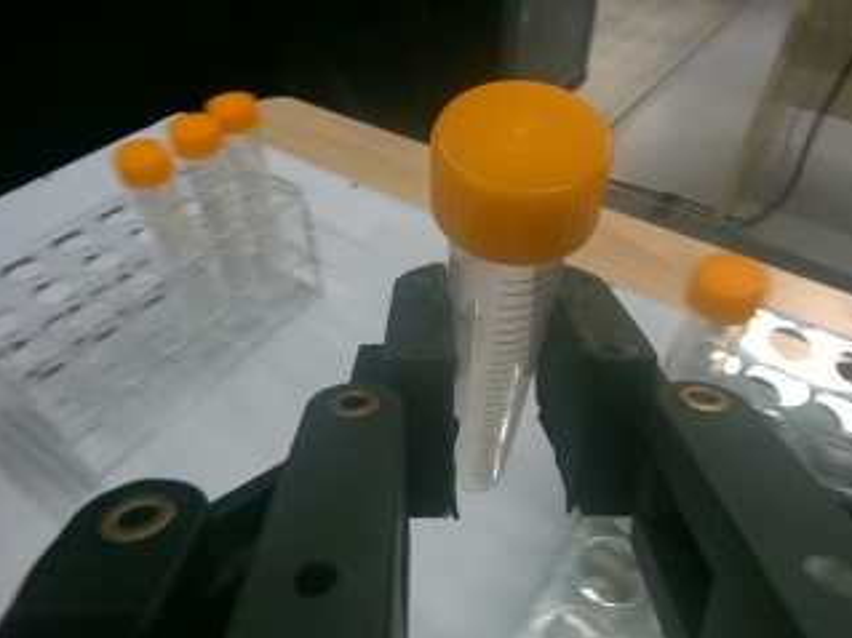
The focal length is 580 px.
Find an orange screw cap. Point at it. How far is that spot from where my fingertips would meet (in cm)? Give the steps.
Where the fingertips would meet: at (499, 354), depth: about 11.2 cm
Orange screw cap: at (145, 166), depth: about 22.3 cm
Ahead = object depth - fingertip depth = 22.3 - 11.2 = 11.1 cm
Right of the fingertips: about -12.7 cm
Down from the fingertips: about -6.6 cm
Distance = sqrt(ahead^2 + right^2 + down^2) = sqrt(11.1^2 + (-12.7)^2 + (-6.6)^2) = 18.1 cm
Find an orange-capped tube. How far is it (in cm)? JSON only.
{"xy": [519, 137], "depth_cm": 5.7}
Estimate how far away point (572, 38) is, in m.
1.72
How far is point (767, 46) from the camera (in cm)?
237.0
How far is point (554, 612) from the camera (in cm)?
18.7
